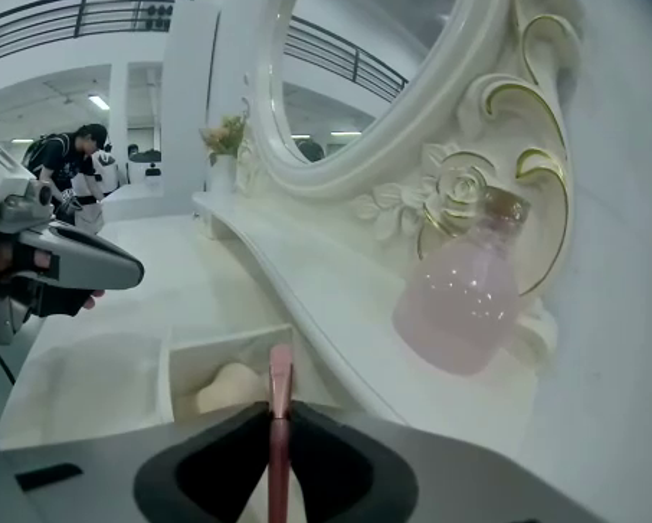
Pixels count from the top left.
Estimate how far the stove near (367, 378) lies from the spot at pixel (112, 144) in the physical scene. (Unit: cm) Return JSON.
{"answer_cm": null}
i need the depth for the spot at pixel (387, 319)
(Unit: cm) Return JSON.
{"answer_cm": 15.6}
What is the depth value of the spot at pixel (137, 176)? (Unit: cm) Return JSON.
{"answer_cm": 169.5}
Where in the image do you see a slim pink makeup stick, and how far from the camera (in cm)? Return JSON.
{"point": [278, 428], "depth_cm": 8.4}
